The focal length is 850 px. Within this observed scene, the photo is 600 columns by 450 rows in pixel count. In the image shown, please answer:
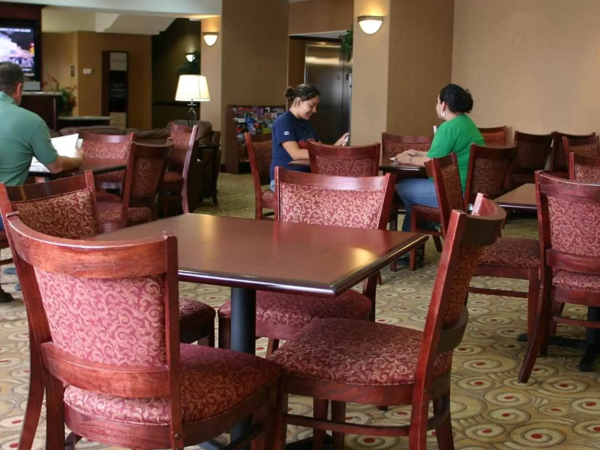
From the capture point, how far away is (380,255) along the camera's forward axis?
109 inches

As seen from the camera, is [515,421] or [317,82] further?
[317,82]

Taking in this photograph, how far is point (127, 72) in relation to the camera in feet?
61.8

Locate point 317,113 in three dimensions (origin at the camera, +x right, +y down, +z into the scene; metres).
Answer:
(0.34, -2.20, 16.69)

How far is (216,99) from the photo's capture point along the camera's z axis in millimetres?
13868

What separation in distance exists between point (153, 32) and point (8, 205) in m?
15.5

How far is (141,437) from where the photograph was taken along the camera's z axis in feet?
7.21

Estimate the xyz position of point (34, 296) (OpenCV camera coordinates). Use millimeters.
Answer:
(-719, 193, 2323)

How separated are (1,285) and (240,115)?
8.48 metres

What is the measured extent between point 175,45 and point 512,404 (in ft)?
53.4

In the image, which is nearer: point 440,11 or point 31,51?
point 440,11

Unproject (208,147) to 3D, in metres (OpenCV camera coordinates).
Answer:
(-1.04, -0.87, 9.64)

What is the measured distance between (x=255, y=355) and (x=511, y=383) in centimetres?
174

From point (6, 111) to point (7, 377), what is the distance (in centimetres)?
173

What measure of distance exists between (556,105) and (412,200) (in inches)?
160

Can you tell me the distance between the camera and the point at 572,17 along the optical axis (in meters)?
9.29

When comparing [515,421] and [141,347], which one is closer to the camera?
[141,347]

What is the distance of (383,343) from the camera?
2.71m

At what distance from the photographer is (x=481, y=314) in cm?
526

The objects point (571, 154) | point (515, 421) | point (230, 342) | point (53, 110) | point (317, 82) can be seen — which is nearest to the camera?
point (230, 342)

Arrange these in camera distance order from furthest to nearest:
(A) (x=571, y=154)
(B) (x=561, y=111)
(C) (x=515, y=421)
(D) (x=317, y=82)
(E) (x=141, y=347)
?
1. (D) (x=317, y=82)
2. (B) (x=561, y=111)
3. (A) (x=571, y=154)
4. (C) (x=515, y=421)
5. (E) (x=141, y=347)

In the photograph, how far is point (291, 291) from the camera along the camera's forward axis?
2352mm

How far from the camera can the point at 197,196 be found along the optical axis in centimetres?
935
